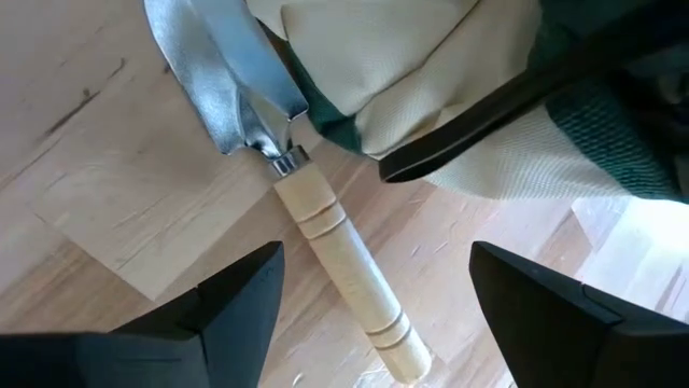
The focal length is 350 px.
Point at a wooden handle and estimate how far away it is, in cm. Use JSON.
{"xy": [305, 192], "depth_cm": 12.6}
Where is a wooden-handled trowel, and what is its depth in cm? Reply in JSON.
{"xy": [226, 65], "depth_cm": 11.2}
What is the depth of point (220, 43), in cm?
11.0
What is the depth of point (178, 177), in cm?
11.2
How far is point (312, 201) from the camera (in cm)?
12.7
